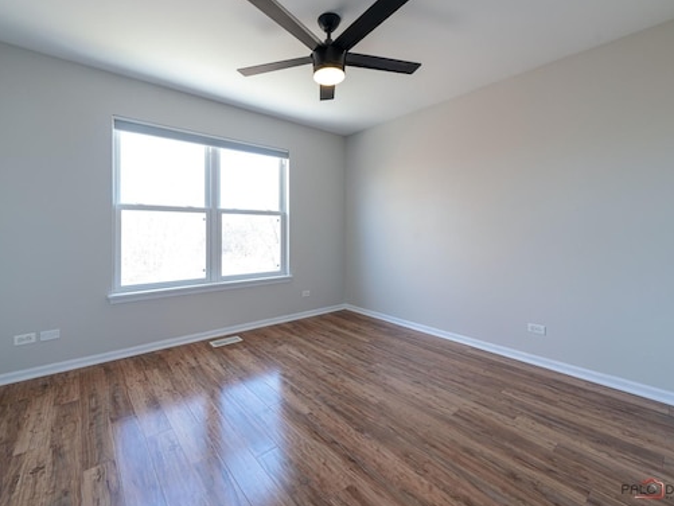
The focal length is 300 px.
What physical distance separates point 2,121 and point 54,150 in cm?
36

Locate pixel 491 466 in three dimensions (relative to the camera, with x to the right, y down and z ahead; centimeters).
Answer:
(83, 115, 176)

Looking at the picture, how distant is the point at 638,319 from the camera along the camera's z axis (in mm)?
2535

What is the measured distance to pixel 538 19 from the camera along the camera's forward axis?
87.2 inches

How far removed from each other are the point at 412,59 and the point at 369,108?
112cm

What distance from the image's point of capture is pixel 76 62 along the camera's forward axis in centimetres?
255

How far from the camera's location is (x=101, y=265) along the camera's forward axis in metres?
2.78

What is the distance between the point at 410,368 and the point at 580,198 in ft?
6.90

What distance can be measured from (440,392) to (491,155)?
239 cm

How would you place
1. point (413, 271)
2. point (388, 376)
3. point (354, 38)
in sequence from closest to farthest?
point (354, 38)
point (388, 376)
point (413, 271)

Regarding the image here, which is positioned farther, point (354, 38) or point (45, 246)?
point (45, 246)

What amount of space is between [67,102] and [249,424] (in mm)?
3133

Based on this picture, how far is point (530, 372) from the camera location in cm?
291

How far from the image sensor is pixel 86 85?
262 centimetres

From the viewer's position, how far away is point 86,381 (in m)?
2.46

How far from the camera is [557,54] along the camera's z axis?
267 cm

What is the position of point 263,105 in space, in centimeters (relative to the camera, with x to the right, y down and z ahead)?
(-92, -181, 358)

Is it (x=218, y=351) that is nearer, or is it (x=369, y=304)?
(x=218, y=351)

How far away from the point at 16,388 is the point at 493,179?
4.66 metres

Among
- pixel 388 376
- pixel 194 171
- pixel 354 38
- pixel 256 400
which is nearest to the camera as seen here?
pixel 354 38

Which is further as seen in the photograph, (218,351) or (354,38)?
(218,351)

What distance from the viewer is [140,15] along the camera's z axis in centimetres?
200

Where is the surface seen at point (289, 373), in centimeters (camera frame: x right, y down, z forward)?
(-44, 106, 274)
